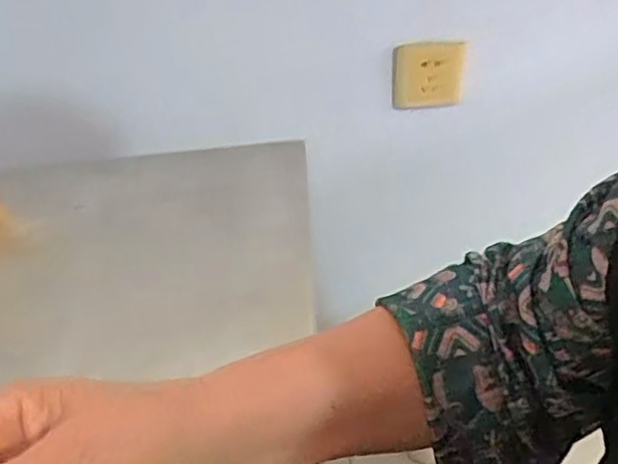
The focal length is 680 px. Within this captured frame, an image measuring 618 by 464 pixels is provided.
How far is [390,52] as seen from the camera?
82.4 centimetres

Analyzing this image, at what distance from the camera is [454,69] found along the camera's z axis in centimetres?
84.3

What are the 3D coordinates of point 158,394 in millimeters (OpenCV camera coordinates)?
(-68, 74, 314)

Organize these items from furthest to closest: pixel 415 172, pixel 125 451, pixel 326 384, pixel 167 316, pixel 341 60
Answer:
pixel 415 172 → pixel 341 60 → pixel 167 316 → pixel 326 384 → pixel 125 451

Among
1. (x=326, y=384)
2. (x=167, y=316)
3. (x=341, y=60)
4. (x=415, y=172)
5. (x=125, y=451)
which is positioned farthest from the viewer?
(x=415, y=172)

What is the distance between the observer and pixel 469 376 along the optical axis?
0.368 meters

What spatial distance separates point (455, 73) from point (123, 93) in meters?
0.436

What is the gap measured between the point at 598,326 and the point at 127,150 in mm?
863

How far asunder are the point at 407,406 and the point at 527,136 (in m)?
0.869

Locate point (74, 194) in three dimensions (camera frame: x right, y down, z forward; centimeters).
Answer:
(-19.8, -3.1, 58.6)

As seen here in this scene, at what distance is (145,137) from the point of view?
103.9cm

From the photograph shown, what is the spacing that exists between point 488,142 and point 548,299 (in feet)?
2.627

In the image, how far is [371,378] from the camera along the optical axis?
13.63 inches

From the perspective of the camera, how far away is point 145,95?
939 millimetres

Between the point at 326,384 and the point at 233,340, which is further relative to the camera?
the point at 233,340

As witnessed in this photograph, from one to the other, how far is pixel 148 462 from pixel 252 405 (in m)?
0.054

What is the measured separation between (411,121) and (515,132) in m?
0.224

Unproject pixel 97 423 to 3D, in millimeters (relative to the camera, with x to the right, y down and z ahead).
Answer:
(-88, 80, 289)

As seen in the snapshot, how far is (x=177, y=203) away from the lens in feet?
1.821

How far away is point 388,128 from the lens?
0.982 meters

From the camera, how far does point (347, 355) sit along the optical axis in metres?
0.341

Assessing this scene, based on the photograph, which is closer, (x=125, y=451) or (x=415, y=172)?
(x=125, y=451)

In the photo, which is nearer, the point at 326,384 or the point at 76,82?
the point at 326,384
